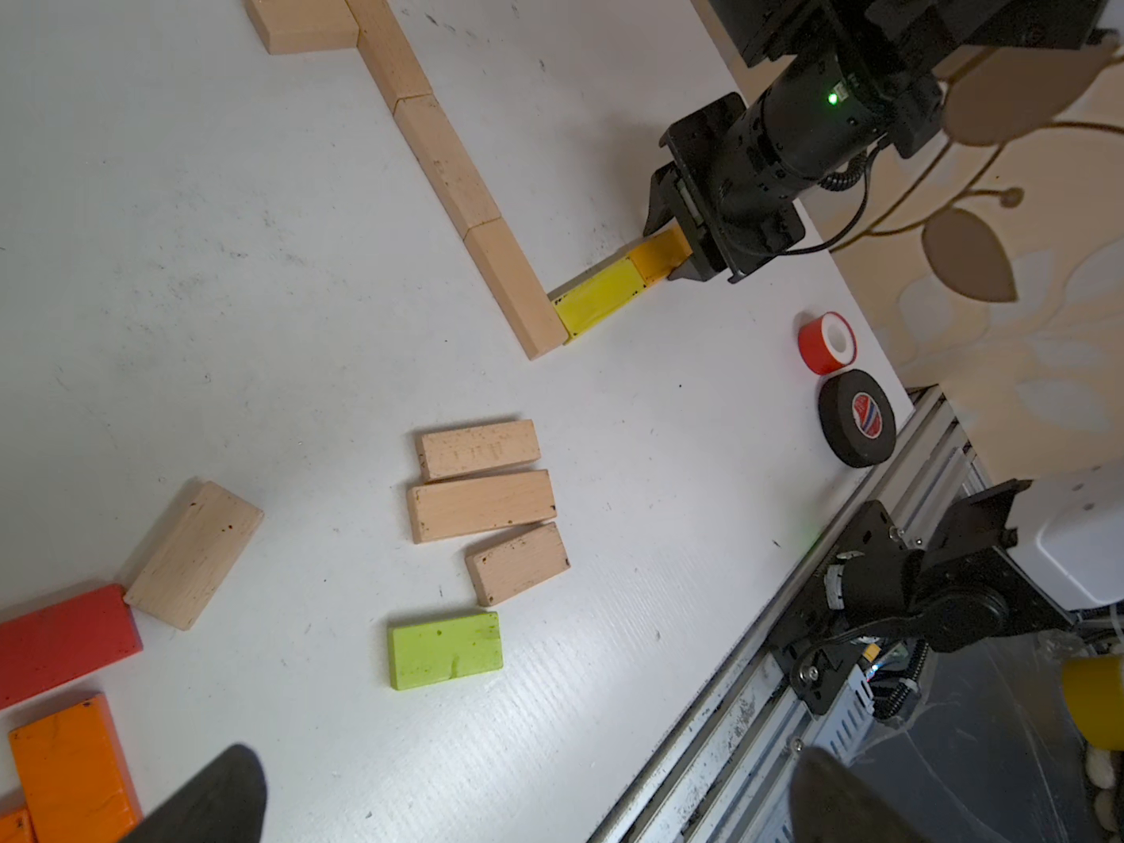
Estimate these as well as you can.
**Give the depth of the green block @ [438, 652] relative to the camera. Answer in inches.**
approx. 11.0 inches

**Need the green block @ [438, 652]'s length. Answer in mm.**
approx. 59 millimeters

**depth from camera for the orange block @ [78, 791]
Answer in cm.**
approx. 20.8 centimeters

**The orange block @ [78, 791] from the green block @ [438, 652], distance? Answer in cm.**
approx. 15.0 centimeters

